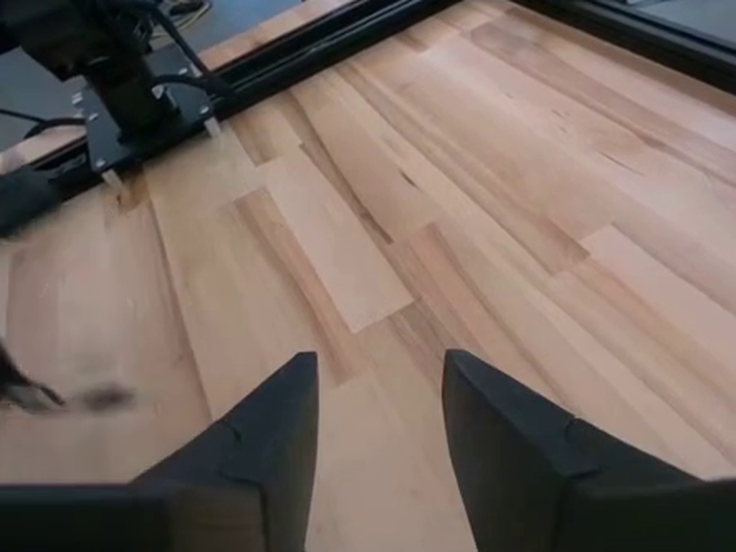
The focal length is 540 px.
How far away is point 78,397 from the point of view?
12.99 inches

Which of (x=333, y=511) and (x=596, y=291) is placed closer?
(x=333, y=511)

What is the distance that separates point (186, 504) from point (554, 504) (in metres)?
0.048

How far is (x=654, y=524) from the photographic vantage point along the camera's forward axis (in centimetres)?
4.9

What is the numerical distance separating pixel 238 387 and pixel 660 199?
26.9 centimetres

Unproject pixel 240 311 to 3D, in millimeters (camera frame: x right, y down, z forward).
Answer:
(-83, 23, 344)

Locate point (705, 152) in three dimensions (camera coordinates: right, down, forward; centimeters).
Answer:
(20.5, -7.5, 33.8)

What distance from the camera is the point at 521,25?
0.489 meters

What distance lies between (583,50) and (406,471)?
0.367 meters

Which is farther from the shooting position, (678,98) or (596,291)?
(678,98)

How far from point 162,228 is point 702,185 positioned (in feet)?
1.230

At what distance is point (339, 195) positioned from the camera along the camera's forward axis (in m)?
0.396

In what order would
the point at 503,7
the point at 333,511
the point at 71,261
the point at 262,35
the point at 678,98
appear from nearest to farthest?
the point at 333,511 → the point at 678,98 → the point at 71,261 → the point at 503,7 → the point at 262,35

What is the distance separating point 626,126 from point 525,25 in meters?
0.173

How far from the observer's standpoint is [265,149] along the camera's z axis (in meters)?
0.462

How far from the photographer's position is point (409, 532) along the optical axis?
234mm

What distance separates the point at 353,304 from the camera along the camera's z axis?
0.326 meters

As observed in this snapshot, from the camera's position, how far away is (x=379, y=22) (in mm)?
531

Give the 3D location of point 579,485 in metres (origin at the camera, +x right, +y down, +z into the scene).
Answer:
(0.023, 0.023, 0.061)

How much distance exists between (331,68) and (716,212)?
1.180 ft

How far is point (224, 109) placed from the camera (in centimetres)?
50.9

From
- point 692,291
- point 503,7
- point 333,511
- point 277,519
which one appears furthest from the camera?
point 503,7

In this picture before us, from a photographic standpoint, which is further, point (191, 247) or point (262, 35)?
point (262, 35)
